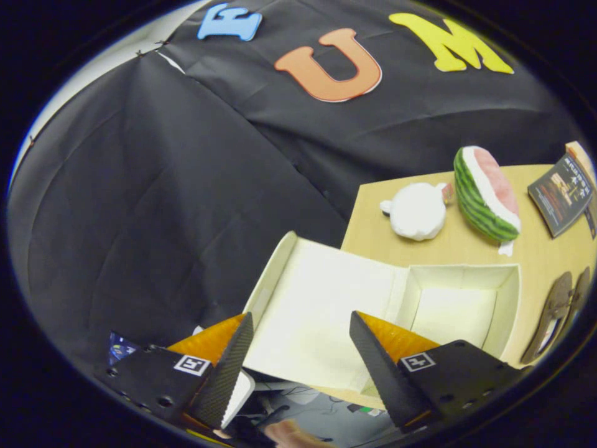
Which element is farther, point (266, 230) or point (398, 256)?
point (266, 230)

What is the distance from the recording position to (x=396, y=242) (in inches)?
20.07

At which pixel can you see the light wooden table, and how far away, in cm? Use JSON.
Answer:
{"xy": [375, 218], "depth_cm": 62.1}

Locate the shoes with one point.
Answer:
(558, 317)

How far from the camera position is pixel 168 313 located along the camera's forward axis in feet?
2.096

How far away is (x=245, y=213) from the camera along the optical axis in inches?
31.31

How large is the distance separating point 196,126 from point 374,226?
0.774 metres

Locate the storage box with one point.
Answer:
[400, 298]

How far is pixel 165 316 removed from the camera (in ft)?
2.068

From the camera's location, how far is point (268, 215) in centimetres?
84.9

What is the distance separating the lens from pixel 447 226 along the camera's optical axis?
0.425 metres

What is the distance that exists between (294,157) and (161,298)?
2.956 feet

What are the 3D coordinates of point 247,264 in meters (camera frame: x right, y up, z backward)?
(-0.223, -0.201, -0.832)

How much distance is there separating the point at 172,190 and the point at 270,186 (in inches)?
15.83

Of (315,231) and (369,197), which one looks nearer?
(369,197)

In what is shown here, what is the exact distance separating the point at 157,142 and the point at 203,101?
0.884ft

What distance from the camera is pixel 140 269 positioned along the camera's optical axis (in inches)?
21.97

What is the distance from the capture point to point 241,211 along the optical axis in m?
0.783

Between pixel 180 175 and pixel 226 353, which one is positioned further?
pixel 180 175

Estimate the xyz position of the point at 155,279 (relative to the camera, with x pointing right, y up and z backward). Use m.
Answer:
(-0.564, -0.244, -0.604)
